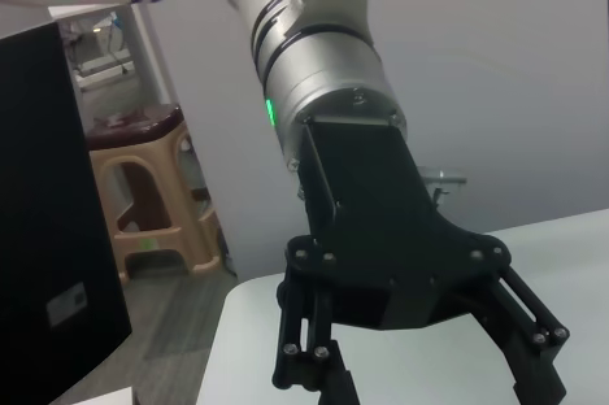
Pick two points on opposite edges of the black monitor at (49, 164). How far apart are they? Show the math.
True span: about 38.3 cm
Opposite edges: (49, 25), (49, 401)
Span in the image = 401 - 25 = 376 px
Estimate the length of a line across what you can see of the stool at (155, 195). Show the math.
True span: about 42.8 cm
Opposite edges: (135, 112), (168, 248)
Span in the image = sqrt((168 - 135)^2 + (248 - 112)^2) = 140 px
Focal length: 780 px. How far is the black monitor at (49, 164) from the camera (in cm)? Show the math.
Distance = focal length * true span / span in the image = 780 * 38.3 / 376 = 79.5 cm
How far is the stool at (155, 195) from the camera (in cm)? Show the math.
Distance = focal length * true span / span in the image = 780 * 42.8 / 140 = 238.5 cm
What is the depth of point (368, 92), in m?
0.349
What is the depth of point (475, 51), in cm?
70.5
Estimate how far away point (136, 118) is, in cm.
242.7
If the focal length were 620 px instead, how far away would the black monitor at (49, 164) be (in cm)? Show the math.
Distance = focal length * true span / span in the image = 620 * 38.3 / 376 = 63.2 cm
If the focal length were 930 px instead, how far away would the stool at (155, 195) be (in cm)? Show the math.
Distance = focal length * true span / span in the image = 930 * 42.8 / 140 = 284.3 cm
